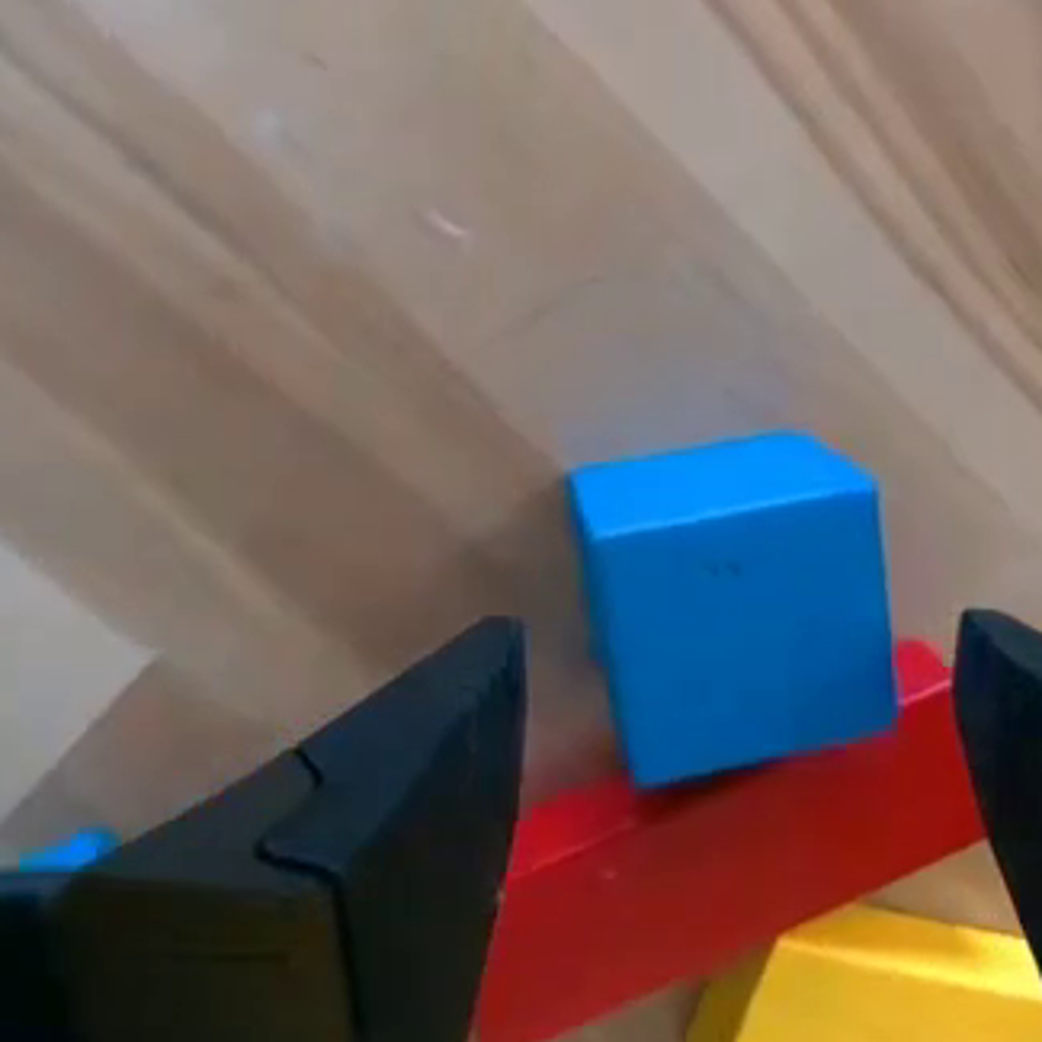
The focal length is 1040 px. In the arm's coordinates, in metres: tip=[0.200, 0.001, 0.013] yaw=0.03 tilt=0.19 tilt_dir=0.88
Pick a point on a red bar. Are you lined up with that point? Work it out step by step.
Red bar: at (700, 828)
Spot straight below the gripper: (749, 647)
Gap right in the picture ≈ -0.003 m
Gap up in the picture ≈ -0.029 m
Picture right, in the arm's axes = (cos(yaw), sin(yaw)) = (cos(0.03), sin(0.03)) = (1.000, 0.030)
Picture up, in the arm's axes = (-sin(yaw), cos(yaw)) = (-0.030, 1.000)
Move = gap right × picture right + gap up × picture up = -0.003 × (1.000, 0.030) + (-0.029) × (-0.030, 1.000) = (-0.002, -0.029) m
New position = tip + move = (0.200, 0.001) + (-0.002, -0.029) = (0.198, -0.028) m
Length of the move = √((-0.002)² + (-0.029)²) = 0.029 m
Lined up (within 0.02 m)? 0.029 ≥ 0.02, so no
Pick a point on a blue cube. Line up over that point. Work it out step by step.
Blue cube: at (726, 594)
Spot straight below the gripper: (749, 647)
Gap right in the picture ≈ -0.003 m
Gap up in the picture ≈ 0.006 m
Picture right, in the arm's axes = (cos(yaw), sin(yaw)) = (cos(0.03), sin(0.03)) = (1.000, 0.030)
Picture up, in the arm's axes = (-sin(yaw), cos(yaw)) = (-0.030, 1.000)
Move = gap right × picture right + gap up × picture up = -0.003 × (1.000, 0.030) + 0.006 × (-0.030, 1.000) = (-0.003, 0.006) m
New position = tip + move = (0.200, 0.001) + (-0.003, 0.006) = (0.197, 0.007) m
Length of the move = √((-0.003)² + 0.006²) = 0.007 m
Lined up before the move (within 0.02 m)? 0.007 < 0.02, so yes
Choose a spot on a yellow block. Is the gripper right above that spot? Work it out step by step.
Yellow block: at (844, 998)
Spot straight below the gripper: (749, 647)
Gap right in the picture ≈ 0.018 m
Gap up in the picture ≈ -0.059 m
Picture right, in the arm's axes = (cos(yaw), sin(yaw)) = (cos(0.03), sin(0.03)) = (1.000, 0.030)
Picture up, in the arm's axes = (-sin(yaw), cos(yaw)) = (-0.030, 1.000)
Move = gap right × picture right + gap up × picture up = 0.018 × (1.000, 0.030) + (-0.059) × (-0.030, 1.000) = (0.020, -0.058) m
New position = tip + move = (0.200, 0.001) + (0.020, -0.058) = (0.220, -0.057) m
Length of the move = √(0.020² + (-0.058)²) = 0.061 m
Lined up (within 0.02 m)? 0.061 ≥ 0.02, so no
